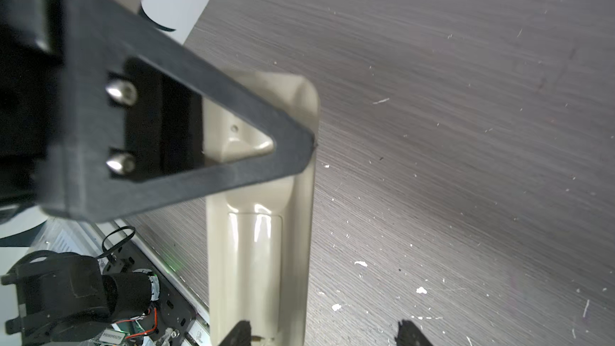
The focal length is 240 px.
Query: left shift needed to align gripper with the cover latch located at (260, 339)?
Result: yes
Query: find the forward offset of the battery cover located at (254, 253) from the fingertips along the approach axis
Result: 2.2 cm
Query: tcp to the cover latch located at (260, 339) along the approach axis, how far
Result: 1.1 cm
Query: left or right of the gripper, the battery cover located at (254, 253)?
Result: left
